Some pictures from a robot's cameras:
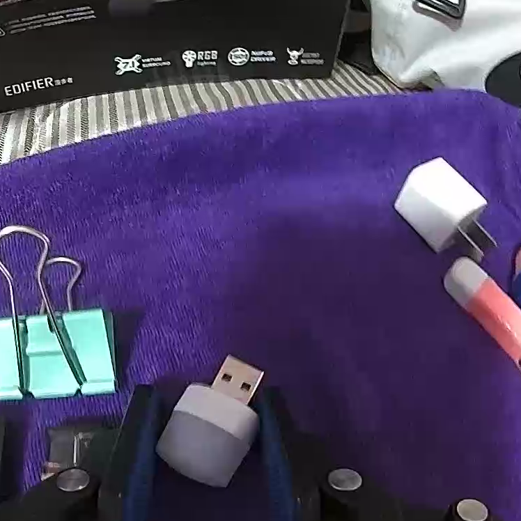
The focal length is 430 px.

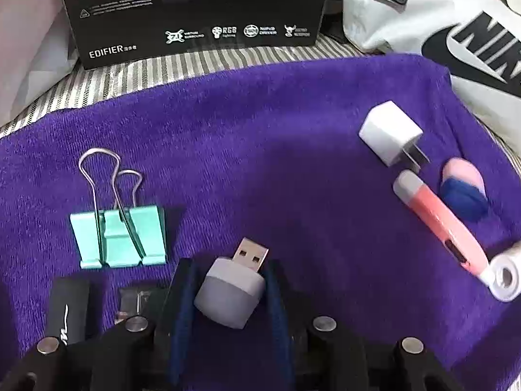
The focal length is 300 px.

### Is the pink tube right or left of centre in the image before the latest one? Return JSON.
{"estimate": "right"}

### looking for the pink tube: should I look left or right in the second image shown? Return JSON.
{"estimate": "right"}

